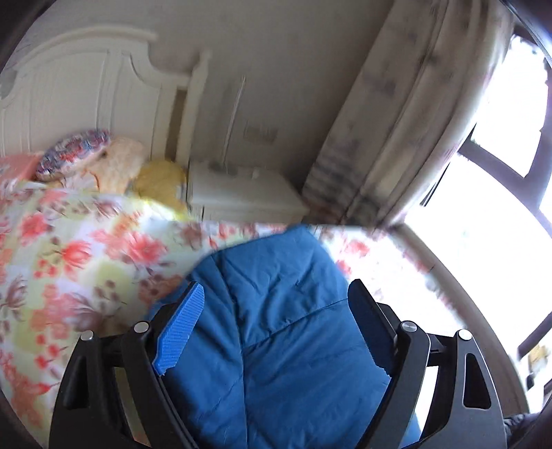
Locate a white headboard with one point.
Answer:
[86, 86]

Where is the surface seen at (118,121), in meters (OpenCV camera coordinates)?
(-0.738, -0.498, 0.686)

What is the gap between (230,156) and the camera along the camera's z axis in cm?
104.8

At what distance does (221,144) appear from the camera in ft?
3.240

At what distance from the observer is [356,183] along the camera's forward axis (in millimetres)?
909

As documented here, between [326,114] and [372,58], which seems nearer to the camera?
[372,58]

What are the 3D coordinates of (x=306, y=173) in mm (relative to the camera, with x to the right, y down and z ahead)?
(176, -347, 1283)

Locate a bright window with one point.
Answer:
(483, 207)

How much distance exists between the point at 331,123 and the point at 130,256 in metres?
1.183

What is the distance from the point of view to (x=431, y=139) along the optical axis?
1.689 feet

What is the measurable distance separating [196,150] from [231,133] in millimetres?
194

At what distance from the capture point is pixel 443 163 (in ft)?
1.664

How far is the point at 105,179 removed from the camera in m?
0.532

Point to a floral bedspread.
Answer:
(69, 249)

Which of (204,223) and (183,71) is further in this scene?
(183,71)

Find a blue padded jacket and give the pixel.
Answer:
(276, 311)

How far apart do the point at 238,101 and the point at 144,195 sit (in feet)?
1.975

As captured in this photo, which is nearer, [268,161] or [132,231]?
[132,231]

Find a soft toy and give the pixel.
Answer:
(117,162)

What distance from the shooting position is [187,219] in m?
0.422

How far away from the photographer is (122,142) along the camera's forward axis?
0.694 meters

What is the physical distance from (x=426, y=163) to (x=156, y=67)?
3.688ft

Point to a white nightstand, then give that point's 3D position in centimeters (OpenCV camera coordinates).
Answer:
(242, 190), at (-15.2, -16.5, 89.1)
